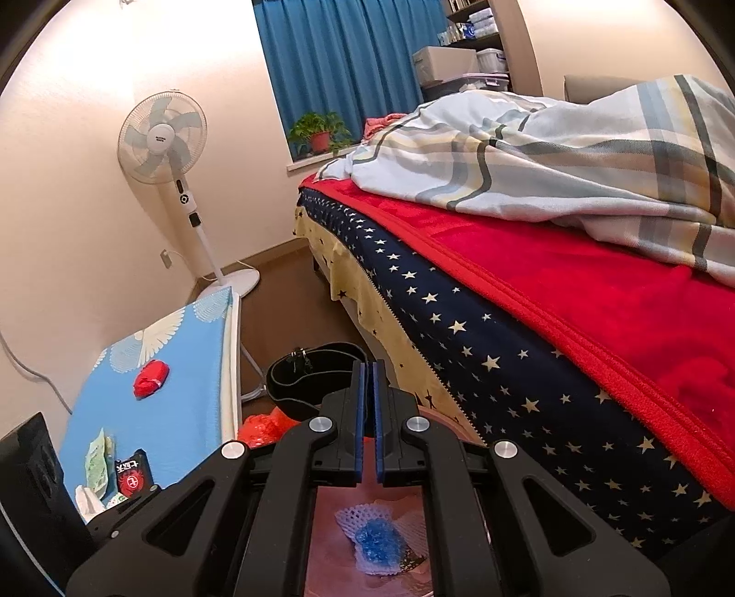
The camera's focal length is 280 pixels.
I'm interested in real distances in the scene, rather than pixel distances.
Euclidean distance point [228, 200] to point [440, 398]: 1512 millimetres
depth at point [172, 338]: 483 millimetres
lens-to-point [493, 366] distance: 170 millimetres
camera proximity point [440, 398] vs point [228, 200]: point [440, 398]
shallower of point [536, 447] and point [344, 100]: point [536, 447]
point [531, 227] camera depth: 233 millimetres
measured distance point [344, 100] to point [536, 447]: 2382 millimetres
